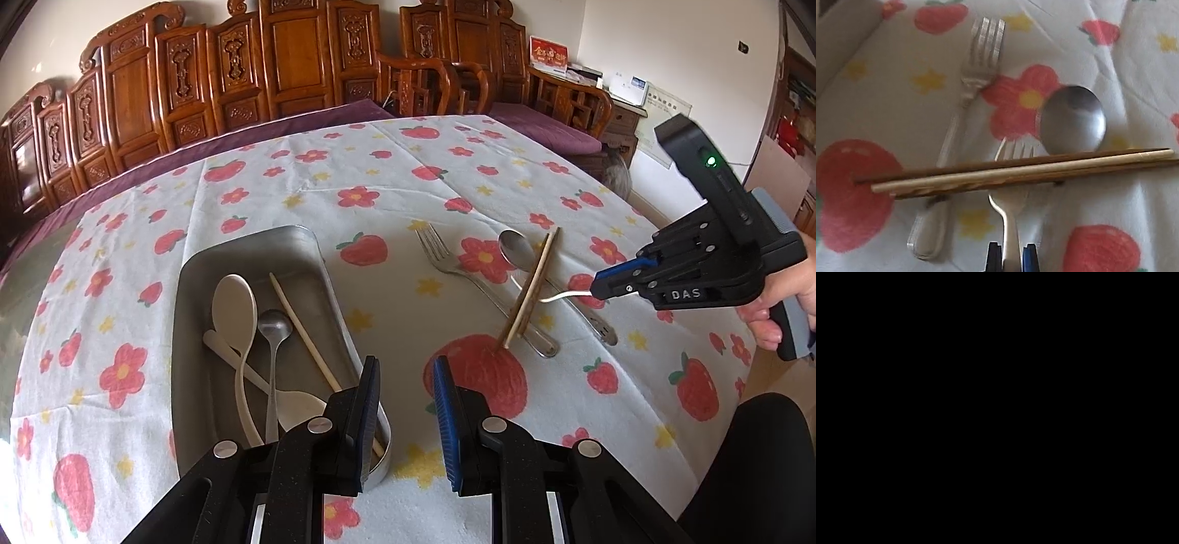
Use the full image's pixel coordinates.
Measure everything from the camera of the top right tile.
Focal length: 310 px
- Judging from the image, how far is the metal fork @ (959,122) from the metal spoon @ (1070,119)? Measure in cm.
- I get 7.3 centimeters.
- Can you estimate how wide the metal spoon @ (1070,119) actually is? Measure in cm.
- Best guess: 4.4 centimeters.
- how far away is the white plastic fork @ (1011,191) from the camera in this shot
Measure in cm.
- That's 17.9 centimeters.
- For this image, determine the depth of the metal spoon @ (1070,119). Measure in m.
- About 0.187 meters.
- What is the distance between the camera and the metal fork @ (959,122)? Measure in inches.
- Looks like 7.9 inches.
